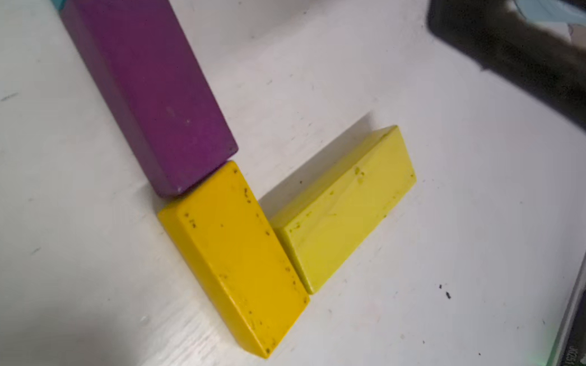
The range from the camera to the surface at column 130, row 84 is 10.2 cm.
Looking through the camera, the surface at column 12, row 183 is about 8.7 cm away.
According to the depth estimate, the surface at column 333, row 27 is 18.9 cm from the camera.
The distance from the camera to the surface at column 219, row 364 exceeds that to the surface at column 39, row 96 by 3.3 cm.
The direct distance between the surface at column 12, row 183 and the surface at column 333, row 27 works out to 15.1 cm.
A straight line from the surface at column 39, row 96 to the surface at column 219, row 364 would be 9.9 cm long.
